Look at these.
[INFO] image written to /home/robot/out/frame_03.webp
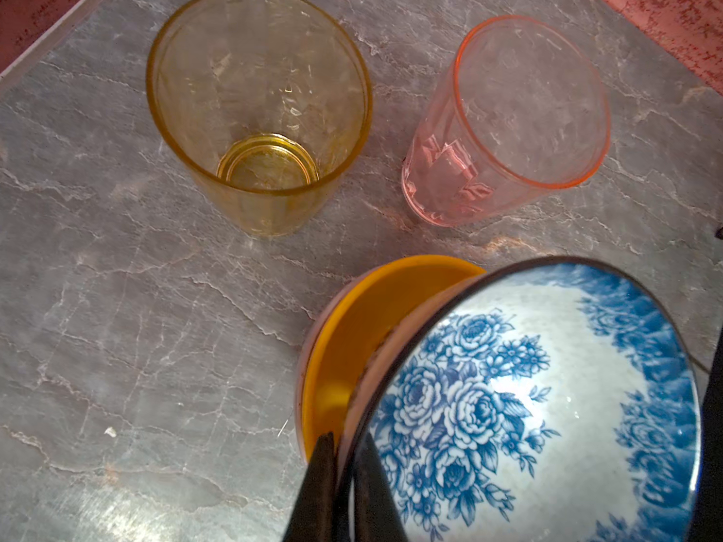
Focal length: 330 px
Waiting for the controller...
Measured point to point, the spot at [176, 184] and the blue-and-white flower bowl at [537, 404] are 21.2 cm apart.
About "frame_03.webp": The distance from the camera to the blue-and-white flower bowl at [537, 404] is 13.0 cm.
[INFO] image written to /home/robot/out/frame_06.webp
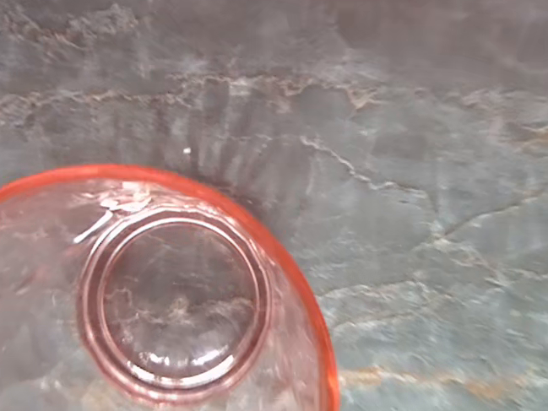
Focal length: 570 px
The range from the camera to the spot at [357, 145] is 19.4 cm.
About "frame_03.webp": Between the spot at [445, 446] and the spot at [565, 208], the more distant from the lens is the spot at [565, 208].
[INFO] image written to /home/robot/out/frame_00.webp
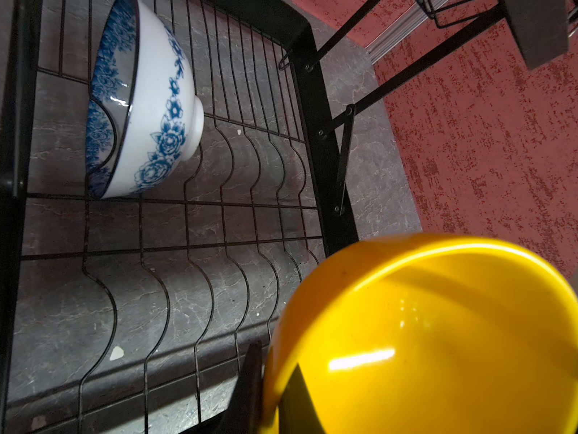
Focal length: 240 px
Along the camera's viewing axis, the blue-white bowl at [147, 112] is 11.6 cm out.
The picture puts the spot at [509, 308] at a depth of 9.6 cm.
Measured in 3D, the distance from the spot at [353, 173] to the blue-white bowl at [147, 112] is 38.2 cm.
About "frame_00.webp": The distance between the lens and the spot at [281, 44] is 35.5 cm.
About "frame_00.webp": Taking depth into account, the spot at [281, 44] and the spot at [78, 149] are 29.7 cm apart.
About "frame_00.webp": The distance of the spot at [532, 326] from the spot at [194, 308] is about 21.2 cm.
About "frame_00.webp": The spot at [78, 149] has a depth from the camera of 18.4 cm.
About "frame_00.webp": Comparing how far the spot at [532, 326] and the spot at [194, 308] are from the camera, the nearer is the spot at [532, 326].
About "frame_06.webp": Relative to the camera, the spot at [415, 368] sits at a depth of 19.8 cm.
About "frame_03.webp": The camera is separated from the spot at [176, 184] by 19.2 cm.
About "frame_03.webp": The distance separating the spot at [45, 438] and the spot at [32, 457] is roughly 0.9 cm.
